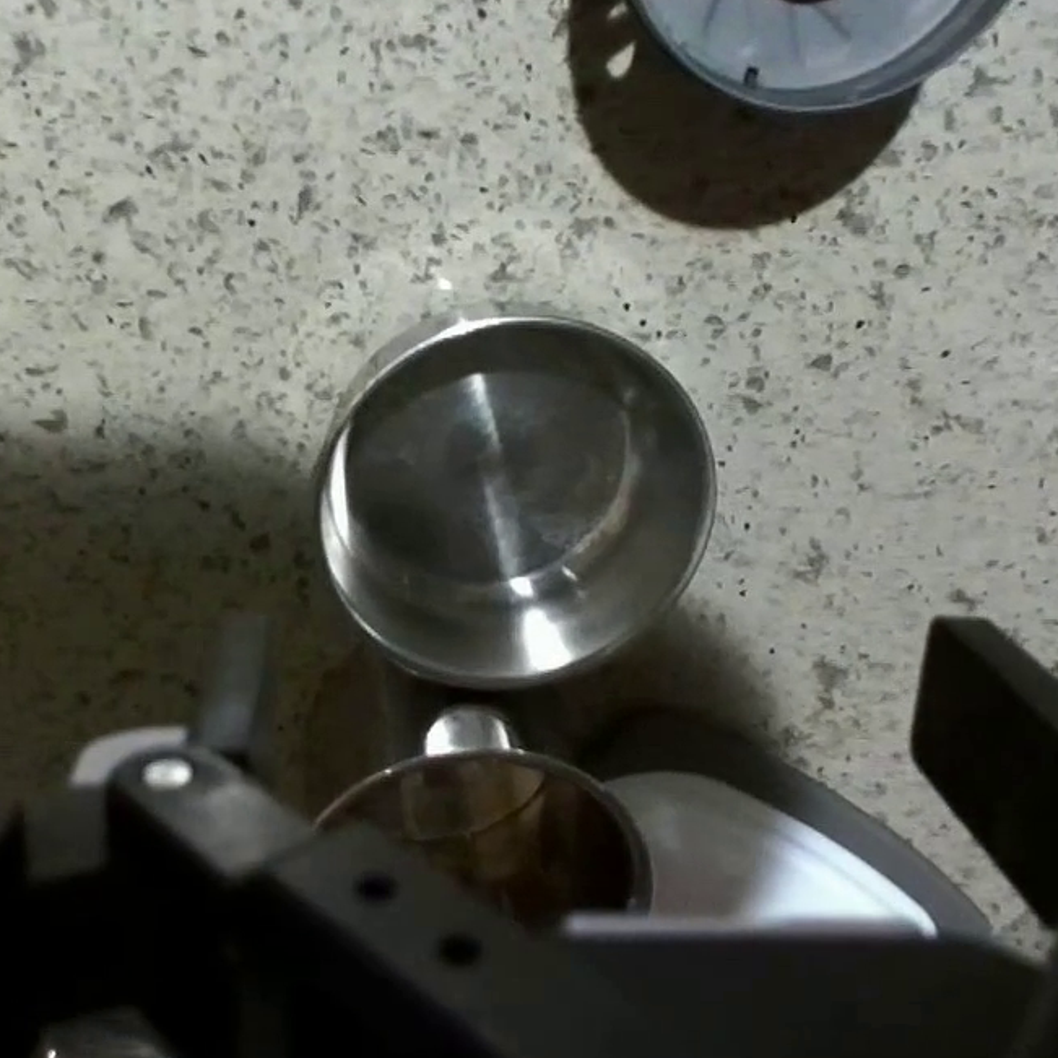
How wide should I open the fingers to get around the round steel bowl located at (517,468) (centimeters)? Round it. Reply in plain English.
The round steel bowl located at (517,468): about 11 cm.
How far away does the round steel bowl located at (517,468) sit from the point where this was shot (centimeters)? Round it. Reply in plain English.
Close to 36 cm.
